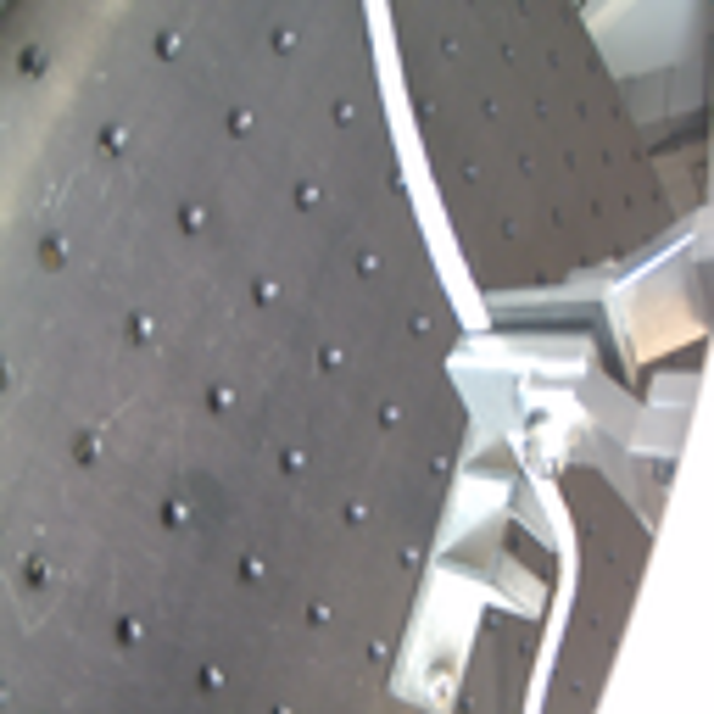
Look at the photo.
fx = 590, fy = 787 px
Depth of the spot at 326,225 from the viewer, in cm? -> 16.6 centimetres.
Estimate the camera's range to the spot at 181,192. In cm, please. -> 14.1 centimetres from the camera.
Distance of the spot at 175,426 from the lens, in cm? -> The spot at 175,426 sits about 13.9 centimetres away.
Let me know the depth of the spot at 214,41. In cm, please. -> Close to 14.6 centimetres.
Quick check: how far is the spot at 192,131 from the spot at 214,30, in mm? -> Looks like 23 millimetres.
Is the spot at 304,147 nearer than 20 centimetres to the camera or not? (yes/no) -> Yes.
